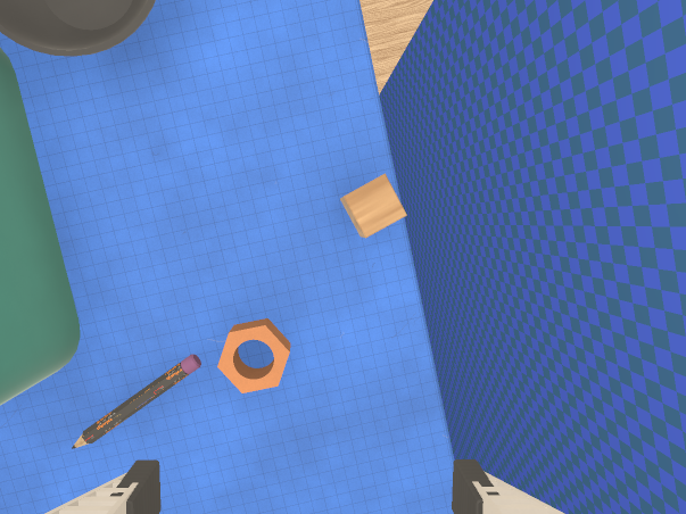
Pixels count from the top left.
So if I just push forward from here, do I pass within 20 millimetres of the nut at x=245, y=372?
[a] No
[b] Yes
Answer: a
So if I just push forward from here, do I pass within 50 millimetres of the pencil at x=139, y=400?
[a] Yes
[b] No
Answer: b
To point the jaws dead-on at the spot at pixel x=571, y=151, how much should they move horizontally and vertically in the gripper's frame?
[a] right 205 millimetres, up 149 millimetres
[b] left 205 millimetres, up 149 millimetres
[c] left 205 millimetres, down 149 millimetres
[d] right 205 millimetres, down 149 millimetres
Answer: a
